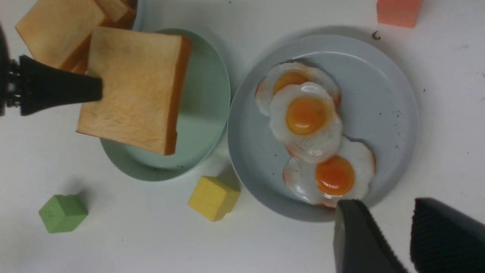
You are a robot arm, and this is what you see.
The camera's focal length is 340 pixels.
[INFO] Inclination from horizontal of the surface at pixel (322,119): 24°
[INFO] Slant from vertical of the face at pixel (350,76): 88°
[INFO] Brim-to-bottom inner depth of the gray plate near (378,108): 15 mm
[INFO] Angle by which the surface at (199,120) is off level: 1°
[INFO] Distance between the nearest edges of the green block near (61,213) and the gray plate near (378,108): 216 mm
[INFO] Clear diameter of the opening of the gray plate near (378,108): 176 mm
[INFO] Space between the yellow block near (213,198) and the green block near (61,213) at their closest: 170 mm
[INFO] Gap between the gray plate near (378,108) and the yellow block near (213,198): 10 mm
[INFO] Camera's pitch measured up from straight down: 24°
